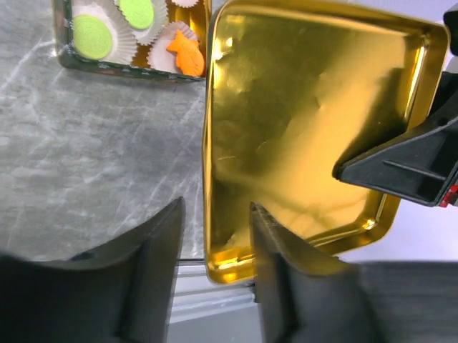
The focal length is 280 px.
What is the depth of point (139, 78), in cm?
35.3
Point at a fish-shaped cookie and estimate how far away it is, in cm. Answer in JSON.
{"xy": [189, 58], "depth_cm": 36.6}
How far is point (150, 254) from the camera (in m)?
0.085
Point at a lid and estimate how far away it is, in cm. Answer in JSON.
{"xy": [317, 81], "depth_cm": 17.8}
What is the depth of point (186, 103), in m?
0.406
